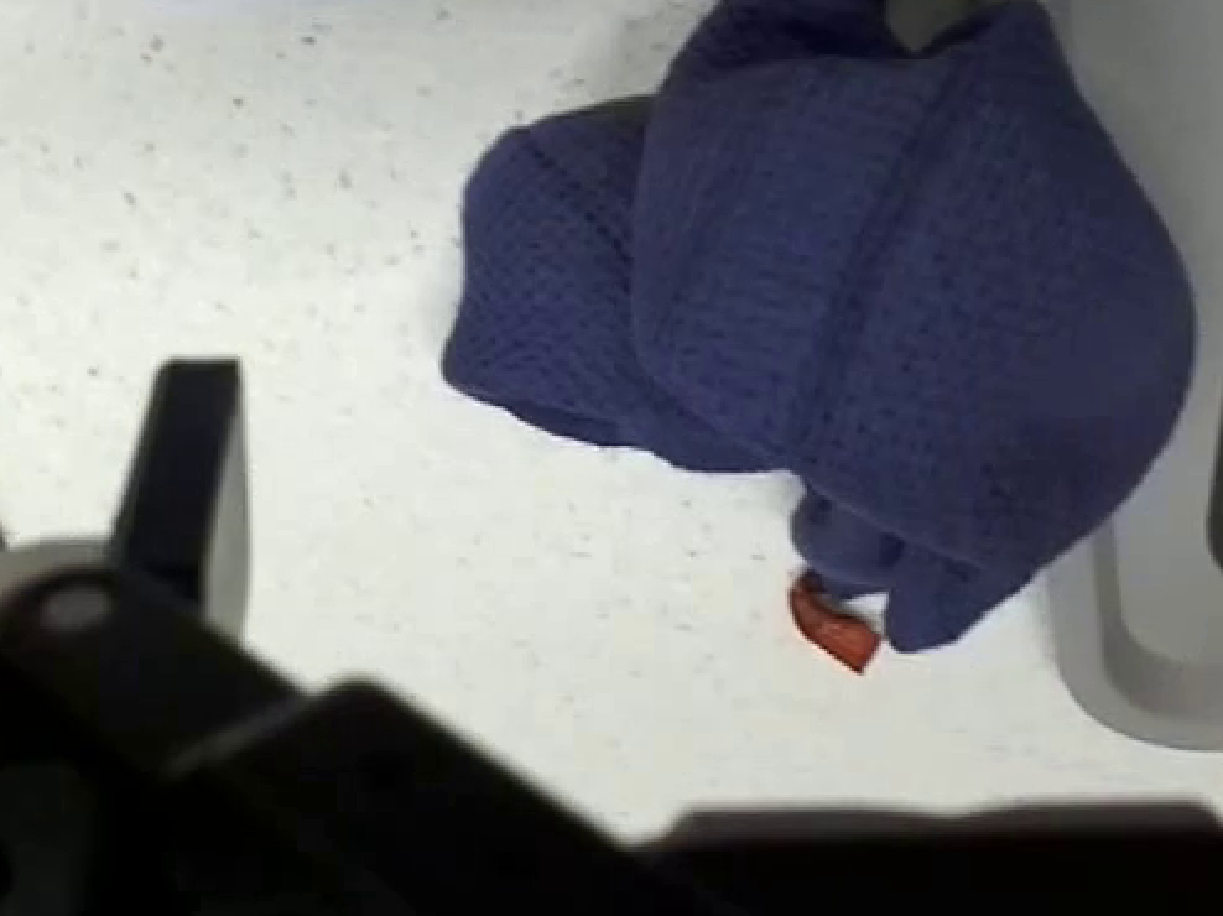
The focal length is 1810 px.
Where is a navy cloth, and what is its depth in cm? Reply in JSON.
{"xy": [823, 266], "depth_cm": 31.1}
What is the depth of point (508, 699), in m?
0.515
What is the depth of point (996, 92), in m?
0.303
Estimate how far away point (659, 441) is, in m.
0.393
